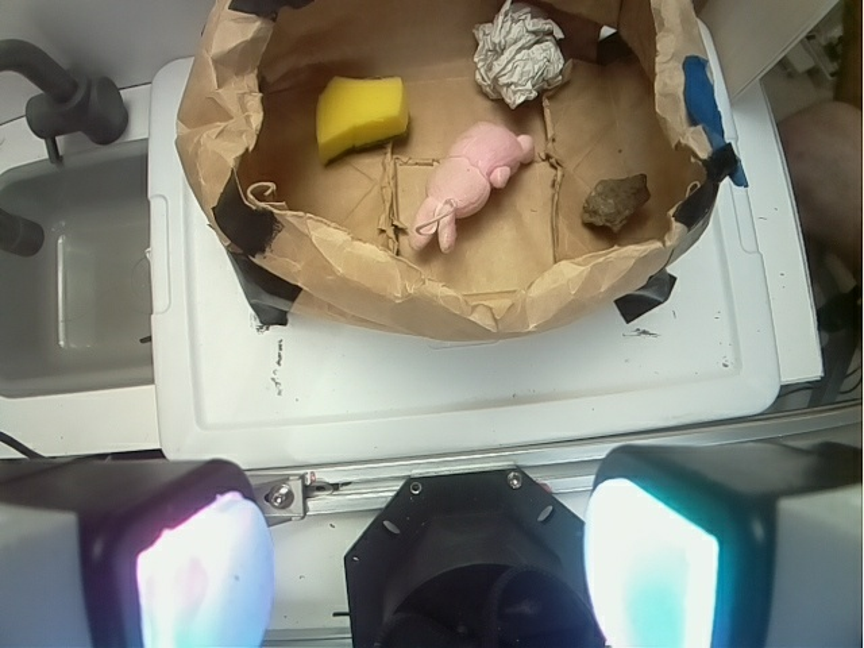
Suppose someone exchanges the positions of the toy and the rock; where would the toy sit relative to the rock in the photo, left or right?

right

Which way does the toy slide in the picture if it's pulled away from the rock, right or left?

left

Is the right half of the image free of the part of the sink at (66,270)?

yes

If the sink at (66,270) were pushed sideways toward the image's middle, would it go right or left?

right

